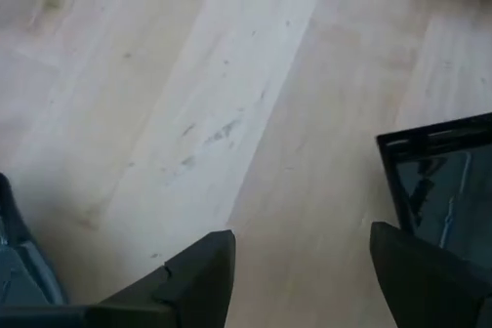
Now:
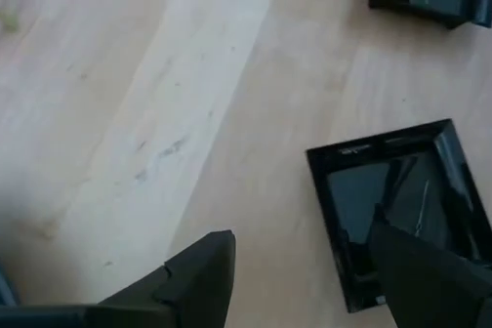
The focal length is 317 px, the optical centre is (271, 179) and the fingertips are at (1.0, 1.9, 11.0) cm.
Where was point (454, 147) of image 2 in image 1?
out of view
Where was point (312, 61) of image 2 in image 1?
[378, 37]
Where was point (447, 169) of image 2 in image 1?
out of view
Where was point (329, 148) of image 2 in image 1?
[400, 134]
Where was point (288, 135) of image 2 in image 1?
[349, 119]
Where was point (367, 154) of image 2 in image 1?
[446, 141]
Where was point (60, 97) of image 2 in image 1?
[103, 77]
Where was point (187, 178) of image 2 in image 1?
[238, 165]
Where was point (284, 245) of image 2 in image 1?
[344, 241]
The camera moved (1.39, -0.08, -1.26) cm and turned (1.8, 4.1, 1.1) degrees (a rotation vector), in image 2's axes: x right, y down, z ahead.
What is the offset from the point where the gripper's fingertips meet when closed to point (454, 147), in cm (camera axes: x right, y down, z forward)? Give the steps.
In image 1: out of view, so can't triangulate
Depth: about 12.2 cm
Right of the camera = (x - centre x) * depth / focal length = (454 - 271) * 12.2 / 317 = 7.0 cm
Down from the camera = (y - centre y) * depth / focal length = (147 - 179) * 12.2 / 317 = -1.2 cm
From the fingertips = (right, down, depth) - fingertips = (7.0, -1.2, 12.2) - (1.0, 1.9, 11.0) = (6.0, -3.1, 1.2) cm
Is that point where the fingertips would close? no
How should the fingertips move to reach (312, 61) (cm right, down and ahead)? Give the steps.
In image 1: (378, 37)
Lens distortion: small
Without the rotation = (378, 37) rotated by (-1.8, -4.1, -1.1) degrees = (350, 50)
Disparity in x = 350 - 312 = 38 px
Pixels from centre = 350 - 271 = 79 px
Depth = (focal length * move right - pixels from centre * move ahead) / disparity = (317 * 1.39 - 79 * (-1.26)) / 38 = (440.63 - (-99.54)) / 38 = 540.17 / 38 = 14.2 cm
Right of the camera = (x - centre x) * depth / focal length = (312 - 271) * 14.2 / 317 = 1.8 cm
Down from the camera = (y - centre y) * depth / focal length = (61 - 179) * 14.2 / 317 = -5.3 cm
From the fingertips = (right, down, depth) - fingertips = (1.8, -5.3, 14.2) - (1.0, 1.9, 11.0) = (0.8, -7.2, 3.2) cm
Is that point where the fingertips would close? no
